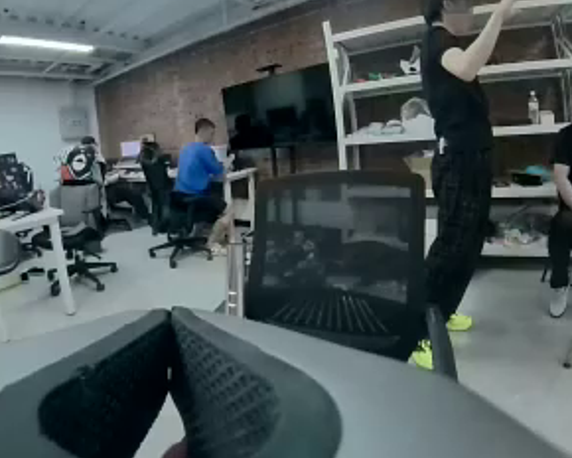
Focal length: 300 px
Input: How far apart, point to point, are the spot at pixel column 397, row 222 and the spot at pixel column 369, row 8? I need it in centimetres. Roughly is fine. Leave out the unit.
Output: 298
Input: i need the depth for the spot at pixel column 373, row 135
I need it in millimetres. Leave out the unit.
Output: 2581
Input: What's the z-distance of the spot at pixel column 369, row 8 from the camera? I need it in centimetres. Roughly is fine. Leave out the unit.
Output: 277
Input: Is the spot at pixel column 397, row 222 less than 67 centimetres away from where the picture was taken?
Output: No.
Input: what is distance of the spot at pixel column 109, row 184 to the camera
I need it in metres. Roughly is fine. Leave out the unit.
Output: 3.62
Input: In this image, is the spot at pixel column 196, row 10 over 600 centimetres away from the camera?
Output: No.
